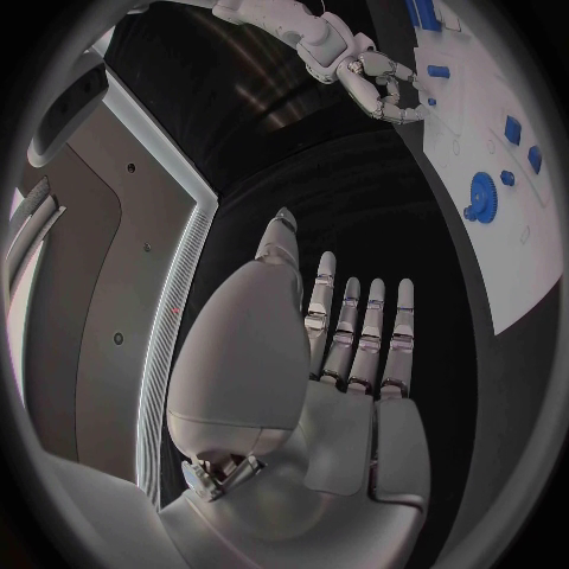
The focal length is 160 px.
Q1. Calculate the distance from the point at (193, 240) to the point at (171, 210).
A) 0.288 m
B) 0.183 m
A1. A) 0.288 m

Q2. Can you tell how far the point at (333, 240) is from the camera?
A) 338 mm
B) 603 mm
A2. B) 603 mm

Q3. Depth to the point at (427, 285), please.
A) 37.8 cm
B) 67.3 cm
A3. A) 37.8 cm

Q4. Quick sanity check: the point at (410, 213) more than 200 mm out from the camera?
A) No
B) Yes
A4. B) Yes

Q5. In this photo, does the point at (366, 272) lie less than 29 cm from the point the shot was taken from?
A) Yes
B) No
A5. B) No

